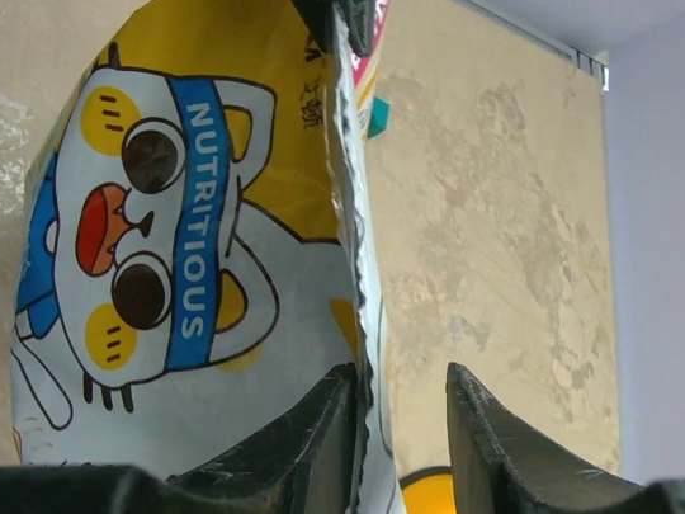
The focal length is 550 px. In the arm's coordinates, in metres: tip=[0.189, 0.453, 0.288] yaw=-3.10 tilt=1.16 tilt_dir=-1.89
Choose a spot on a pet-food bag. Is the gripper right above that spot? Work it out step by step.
Pet-food bag: at (195, 307)
Where the gripper would land: (136, 420)
Offset right in the image: about -0.036 m, after correcting for the viewing angle (in raw pixels, the point is right of the landing spot)
Offset up in the image: about 0.034 m
Image right, in the arm's axes = (cos(yaw), sin(yaw)) = (cos(-3.10), sin(-3.10)) = (-0.999, -0.042)
Image up, in the arm's axes = (-sin(yaw), cos(yaw)) = (0.042, -0.999)
Move = offset right * image right + offset up * image up = -0.036 * (-0.999, -0.042) + 0.034 * (0.042, -0.999) = (0.037, -0.032) m
Goal = tip + move = (0.189, 0.453) + (0.037, -0.032) = (0.226, 0.421) m
Distance to move = sqrt(0.037^2 + (-0.032)^2) = 0.049 m
Lined up (within 0.02 m)? 0.049 >= 0.02, so no
